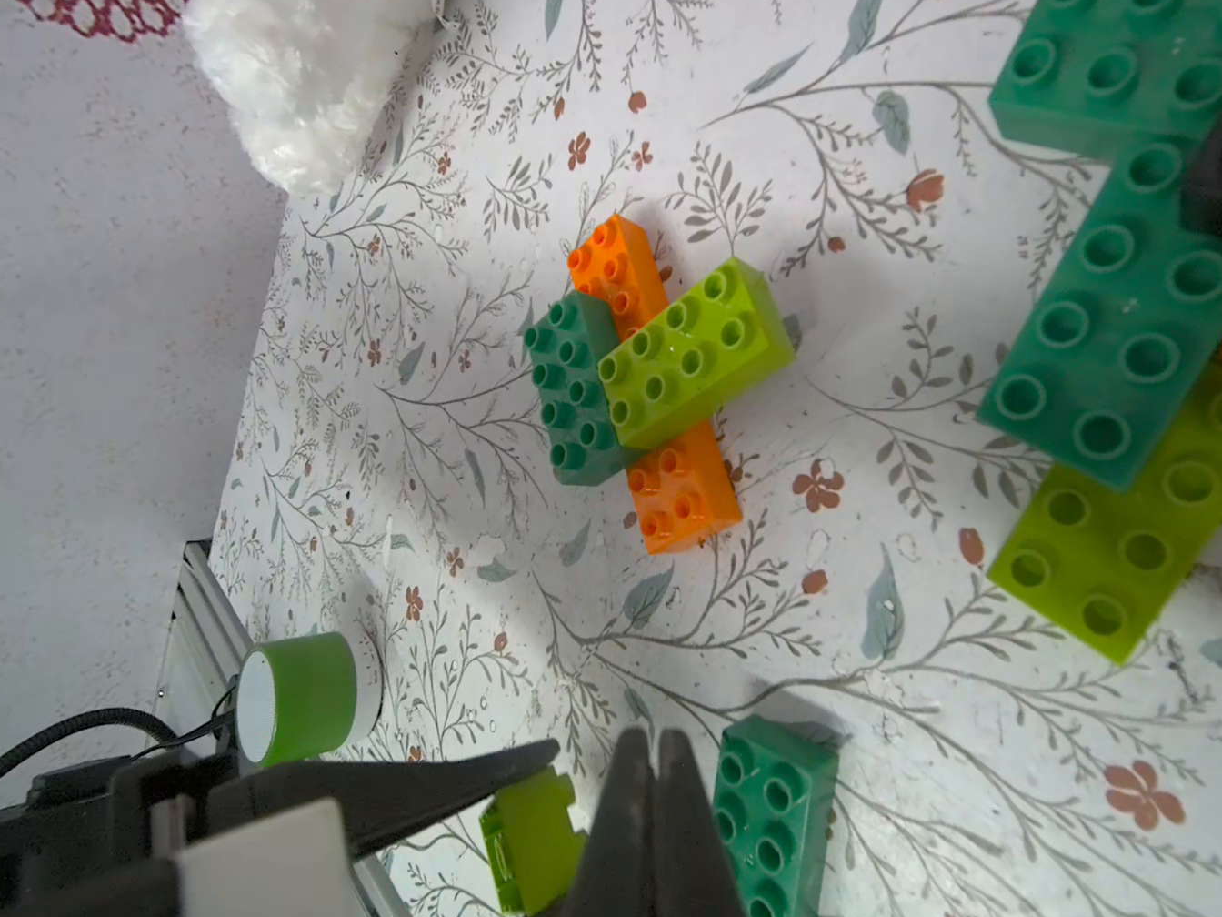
Question: Sweeping your eyes across this photo in one direction, from which side, right or left, should you start so that the lime green brick seen at <1101, 551> is seen before the orange brick seen at <683, 490>?
A: right B: left
Answer: A: right

Question: Which sits closer to the frame's left border: the orange brick seen at <683, 490> or the lime green brick seen at <1101, 551>?
A: the orange brick B: the lime green brick
Answer: A: the orange brick

Question: Suppose someone stood far beyond both objects, looking straight back toward the camera. Which would be farther from them, the lime green brick seen at <1101, 551> or the orange brick seen at <683, 490>?
A: the orange brick B: the lime green brick
Answer: B: the lime green brick

